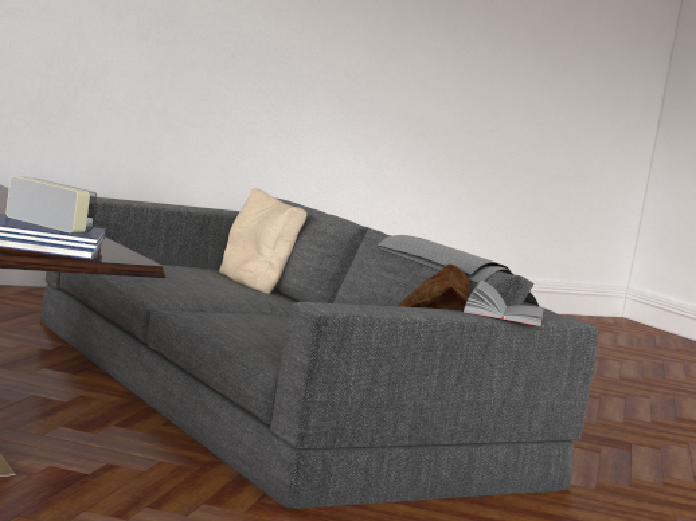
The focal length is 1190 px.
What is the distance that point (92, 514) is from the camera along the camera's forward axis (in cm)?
357

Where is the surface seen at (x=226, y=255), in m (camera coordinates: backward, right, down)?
(-5.94, -0.60, -0.02)

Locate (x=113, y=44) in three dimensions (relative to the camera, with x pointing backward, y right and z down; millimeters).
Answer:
(-6919, -1330, -1229)

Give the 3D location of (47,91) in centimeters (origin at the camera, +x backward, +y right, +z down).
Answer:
(-678, -166, -94)

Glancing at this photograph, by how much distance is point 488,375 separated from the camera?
4.19 m

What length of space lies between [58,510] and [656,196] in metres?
6.64

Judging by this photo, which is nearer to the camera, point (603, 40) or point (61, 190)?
point (61, 190)

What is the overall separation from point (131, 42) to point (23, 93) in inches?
26.8

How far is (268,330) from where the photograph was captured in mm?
4670

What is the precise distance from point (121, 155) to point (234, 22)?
106 centimetres

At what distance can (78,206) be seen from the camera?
3514mm

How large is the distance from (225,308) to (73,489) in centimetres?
152

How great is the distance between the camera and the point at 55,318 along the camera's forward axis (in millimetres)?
5841

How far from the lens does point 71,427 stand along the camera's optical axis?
4384 mm

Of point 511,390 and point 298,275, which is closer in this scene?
point 511,390

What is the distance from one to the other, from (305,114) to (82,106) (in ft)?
4.71

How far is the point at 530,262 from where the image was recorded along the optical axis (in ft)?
29.0

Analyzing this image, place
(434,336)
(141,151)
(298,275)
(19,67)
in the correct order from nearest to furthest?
(434,336) → (298,275) → (19,67) → (141,151)

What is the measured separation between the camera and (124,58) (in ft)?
22.9

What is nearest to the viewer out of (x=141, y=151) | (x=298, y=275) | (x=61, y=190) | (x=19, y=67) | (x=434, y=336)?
(x=61, y=190)

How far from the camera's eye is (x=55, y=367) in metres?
5.20

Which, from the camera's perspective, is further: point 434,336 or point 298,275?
point 298,275

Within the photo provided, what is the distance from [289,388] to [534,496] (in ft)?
3.60
